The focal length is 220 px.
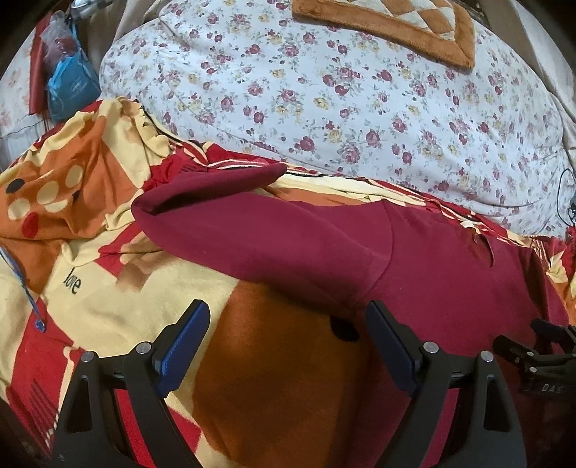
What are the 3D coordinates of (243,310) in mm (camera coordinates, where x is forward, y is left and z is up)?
(151, 32, -49)

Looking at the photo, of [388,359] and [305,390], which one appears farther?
[305,390]

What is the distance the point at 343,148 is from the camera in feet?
1.099

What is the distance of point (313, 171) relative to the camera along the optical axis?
35.1 cm

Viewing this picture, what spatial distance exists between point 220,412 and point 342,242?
0.153 metres

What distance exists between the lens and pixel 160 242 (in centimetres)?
16.9

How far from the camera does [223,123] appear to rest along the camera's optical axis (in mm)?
343

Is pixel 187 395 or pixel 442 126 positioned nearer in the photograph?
pixel 187 395

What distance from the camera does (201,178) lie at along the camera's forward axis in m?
0.206

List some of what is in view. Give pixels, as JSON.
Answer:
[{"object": "blue bag", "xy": [68, 86]}, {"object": "brown plush mat", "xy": [396, 28]}]

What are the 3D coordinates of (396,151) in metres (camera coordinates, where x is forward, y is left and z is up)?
(0.324, -0.186, 0.153)

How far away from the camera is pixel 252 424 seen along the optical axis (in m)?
0.092

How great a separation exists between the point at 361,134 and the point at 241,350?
35.3cm

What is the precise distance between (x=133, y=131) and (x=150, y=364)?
0.402 meters

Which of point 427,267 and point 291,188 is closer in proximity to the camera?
point 427,267

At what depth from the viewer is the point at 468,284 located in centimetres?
17.4

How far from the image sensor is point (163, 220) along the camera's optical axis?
0.185m

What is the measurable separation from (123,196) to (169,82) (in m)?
0.271
